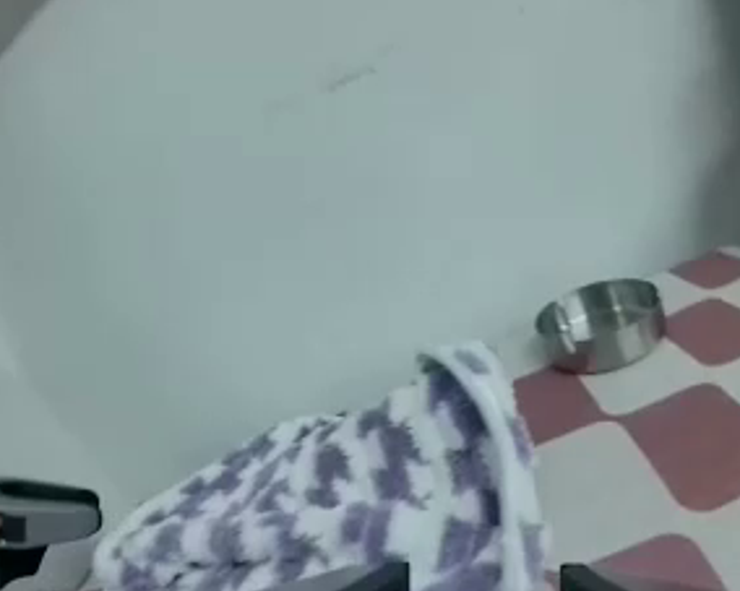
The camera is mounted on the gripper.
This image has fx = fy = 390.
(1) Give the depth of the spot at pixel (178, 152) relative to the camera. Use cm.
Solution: Approximately 39.2 cm.
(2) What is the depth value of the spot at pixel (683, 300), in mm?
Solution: Approximately 258 mm.
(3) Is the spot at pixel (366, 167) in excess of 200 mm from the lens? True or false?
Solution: True.
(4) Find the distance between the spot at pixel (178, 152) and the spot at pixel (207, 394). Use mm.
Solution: Approximately 259 mm.
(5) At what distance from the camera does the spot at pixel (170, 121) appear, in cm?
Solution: Approximately 38.6 cm.
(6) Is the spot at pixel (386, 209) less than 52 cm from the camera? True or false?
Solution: True.
